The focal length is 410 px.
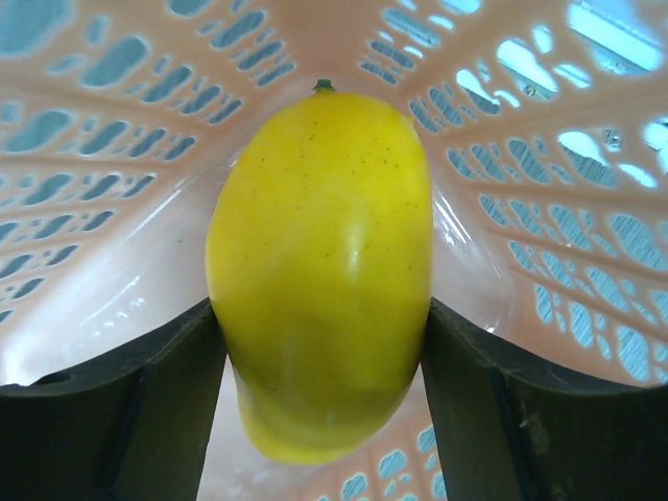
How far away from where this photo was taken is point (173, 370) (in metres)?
0.10

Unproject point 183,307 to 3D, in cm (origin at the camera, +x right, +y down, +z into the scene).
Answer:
(-6.9, 2.5, 19.3)

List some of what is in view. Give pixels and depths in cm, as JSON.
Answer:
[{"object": "smooth yellow fruit", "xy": [325, 262], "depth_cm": 10.6}, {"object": "pink basket", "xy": [105, 209], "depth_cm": 16.0}]

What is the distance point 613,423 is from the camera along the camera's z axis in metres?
0.05

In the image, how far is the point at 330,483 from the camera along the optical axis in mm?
223

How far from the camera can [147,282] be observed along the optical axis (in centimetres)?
19.0

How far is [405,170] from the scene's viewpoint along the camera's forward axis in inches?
4.46

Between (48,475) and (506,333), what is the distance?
0.19 meters

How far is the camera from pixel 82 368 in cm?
8.2

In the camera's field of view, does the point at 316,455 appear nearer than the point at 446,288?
Yes

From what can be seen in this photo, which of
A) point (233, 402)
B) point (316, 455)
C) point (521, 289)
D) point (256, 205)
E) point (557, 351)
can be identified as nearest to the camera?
point (256, 205)

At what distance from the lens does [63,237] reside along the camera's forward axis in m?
0.15

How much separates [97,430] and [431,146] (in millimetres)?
142

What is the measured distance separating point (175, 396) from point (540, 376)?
80mm

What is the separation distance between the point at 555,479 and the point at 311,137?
9.1 cm

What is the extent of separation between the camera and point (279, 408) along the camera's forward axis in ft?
0.40

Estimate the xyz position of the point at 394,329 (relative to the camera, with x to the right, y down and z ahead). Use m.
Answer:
(0.018, 0.021, 0.115)

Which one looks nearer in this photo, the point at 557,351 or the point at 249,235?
the point at 249,235
